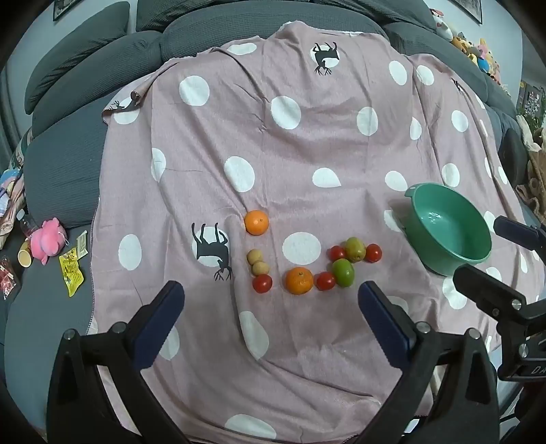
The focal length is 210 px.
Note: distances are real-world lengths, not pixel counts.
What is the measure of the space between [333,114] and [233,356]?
0.477 m

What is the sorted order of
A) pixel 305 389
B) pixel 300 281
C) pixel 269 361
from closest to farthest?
pixel 305 389 < pixel 269 361 < pixel 300 281

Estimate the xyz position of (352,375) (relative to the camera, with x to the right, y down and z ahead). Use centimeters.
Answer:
(9.8, 18.9, 19.5)

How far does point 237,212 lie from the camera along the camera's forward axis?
374 millimetres

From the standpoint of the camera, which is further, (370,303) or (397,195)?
(397,195)

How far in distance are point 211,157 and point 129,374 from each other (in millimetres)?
381

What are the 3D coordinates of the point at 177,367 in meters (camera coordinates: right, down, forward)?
(-0.136, 0.203, 0.221)

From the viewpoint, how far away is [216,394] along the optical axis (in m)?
0.197

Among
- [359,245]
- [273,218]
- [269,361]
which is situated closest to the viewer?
[269,361]

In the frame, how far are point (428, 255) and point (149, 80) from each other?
63.4 cm

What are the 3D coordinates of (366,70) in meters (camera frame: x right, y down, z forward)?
(0.213, -0.349, 0.349)

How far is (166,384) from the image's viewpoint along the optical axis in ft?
0.659

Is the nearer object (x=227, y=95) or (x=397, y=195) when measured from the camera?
(x=227, y=95)

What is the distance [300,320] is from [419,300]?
0.587 ft

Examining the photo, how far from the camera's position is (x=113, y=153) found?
1.100 ft

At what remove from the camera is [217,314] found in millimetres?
284

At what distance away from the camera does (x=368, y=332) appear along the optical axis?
222mm

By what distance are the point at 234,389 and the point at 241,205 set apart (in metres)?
0.313

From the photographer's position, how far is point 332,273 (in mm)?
306

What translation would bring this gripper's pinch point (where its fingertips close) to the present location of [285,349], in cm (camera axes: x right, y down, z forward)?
(1.5, 12.0, 9.3)

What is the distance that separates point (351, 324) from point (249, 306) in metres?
0.142

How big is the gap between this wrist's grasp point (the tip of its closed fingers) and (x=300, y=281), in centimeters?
16.8

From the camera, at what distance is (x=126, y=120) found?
343 millimetres

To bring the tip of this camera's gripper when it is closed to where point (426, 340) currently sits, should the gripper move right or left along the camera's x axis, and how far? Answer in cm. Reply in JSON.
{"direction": "right", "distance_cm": 5.7}

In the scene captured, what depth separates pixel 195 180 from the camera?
36.0cm

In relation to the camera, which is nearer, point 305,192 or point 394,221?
point 394,221

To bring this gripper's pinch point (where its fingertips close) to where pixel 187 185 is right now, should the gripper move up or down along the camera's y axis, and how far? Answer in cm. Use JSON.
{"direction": "up", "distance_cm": 10.2}
